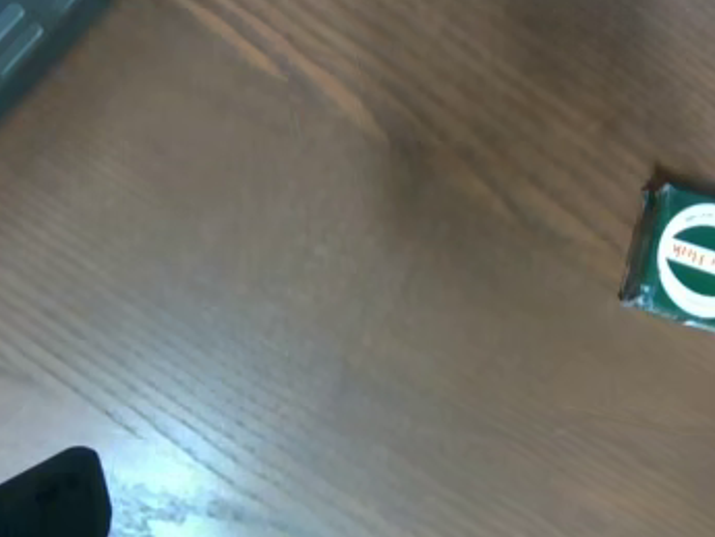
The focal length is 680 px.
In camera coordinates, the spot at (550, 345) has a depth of 335 mm.
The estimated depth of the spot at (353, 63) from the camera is 338 mm.
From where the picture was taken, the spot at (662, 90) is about 345 mm away.
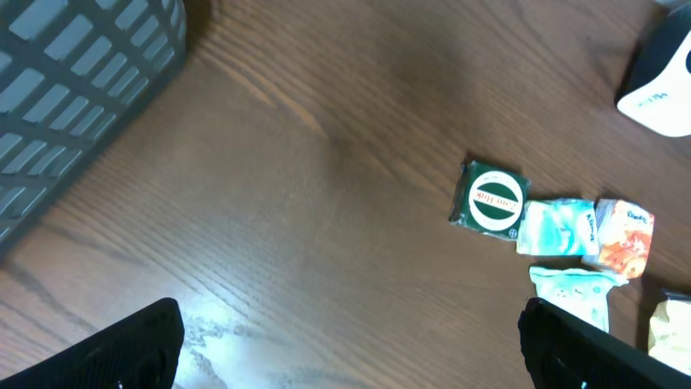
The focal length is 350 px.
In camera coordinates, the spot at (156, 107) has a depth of 316 mm.
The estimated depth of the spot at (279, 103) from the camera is 334 mm.
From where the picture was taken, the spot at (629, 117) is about 390 mm away.
